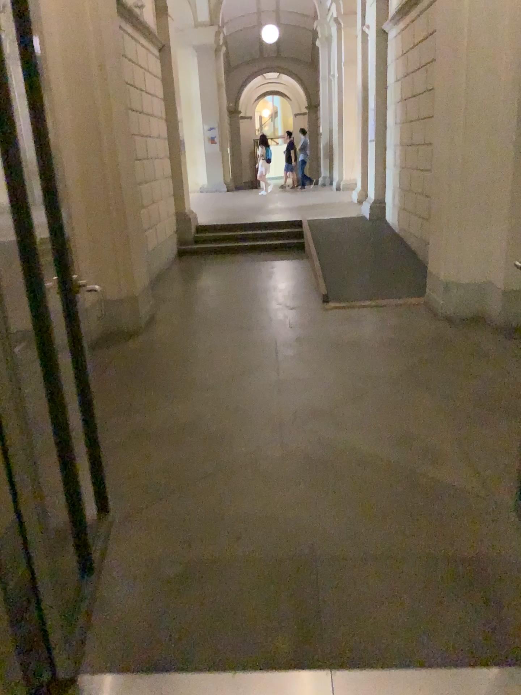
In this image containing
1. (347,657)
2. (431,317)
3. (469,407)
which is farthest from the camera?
(431,317)

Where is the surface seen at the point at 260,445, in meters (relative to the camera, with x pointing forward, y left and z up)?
(3.06, -0.01, -0.56)

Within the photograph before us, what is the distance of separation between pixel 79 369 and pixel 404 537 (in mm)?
1397

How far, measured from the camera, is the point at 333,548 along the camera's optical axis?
7.25 feet

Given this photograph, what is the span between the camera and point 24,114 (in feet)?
5.54

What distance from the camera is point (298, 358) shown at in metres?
4.27

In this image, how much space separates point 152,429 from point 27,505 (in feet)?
5.71

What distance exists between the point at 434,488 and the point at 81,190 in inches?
144

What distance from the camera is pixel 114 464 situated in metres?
2.92

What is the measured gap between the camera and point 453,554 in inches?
84.5

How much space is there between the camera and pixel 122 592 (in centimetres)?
206

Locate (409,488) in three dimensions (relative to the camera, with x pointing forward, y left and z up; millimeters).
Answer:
(2564, -668, -661)

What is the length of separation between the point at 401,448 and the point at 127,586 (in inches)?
58.9

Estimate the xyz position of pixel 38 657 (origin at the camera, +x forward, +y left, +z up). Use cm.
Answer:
(171, 66, -94)

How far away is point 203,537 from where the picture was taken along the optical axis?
2.31 meters

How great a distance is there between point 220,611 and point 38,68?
75.3 inches

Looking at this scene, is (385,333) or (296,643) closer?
(296,643)

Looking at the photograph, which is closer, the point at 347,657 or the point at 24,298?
the point at 24,298

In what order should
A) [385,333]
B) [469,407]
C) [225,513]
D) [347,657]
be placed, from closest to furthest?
1. [347,657]
2. [225,513]
3. [469,407]
4. [385,333]

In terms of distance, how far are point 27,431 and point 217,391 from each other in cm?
224

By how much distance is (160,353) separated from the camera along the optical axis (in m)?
4.53

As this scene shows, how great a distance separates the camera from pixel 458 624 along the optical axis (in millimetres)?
1833

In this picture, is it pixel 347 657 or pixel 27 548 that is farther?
pixel 347 657
